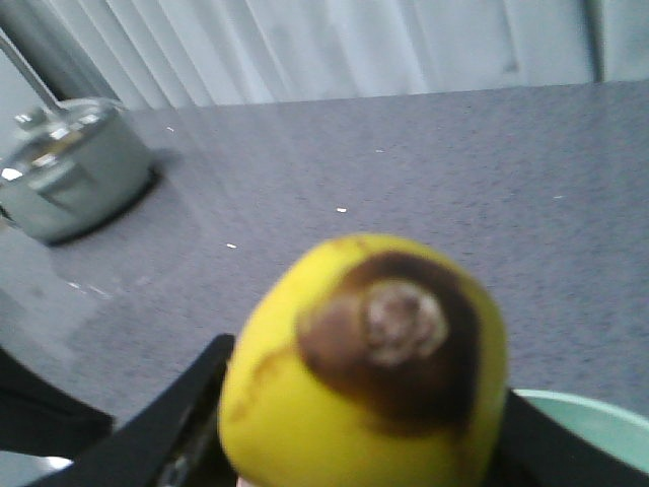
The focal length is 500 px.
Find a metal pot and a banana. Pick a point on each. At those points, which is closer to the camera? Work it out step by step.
Metal pot: at (71, 167), depth: about 77.8 cm
Banana: at (335, 425), depth: about 6.4 cm
Comparison: 6.4 < 77.8
Closer to the camera: banana
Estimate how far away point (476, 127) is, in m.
0.61
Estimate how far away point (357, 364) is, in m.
0.06
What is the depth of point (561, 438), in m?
0.07
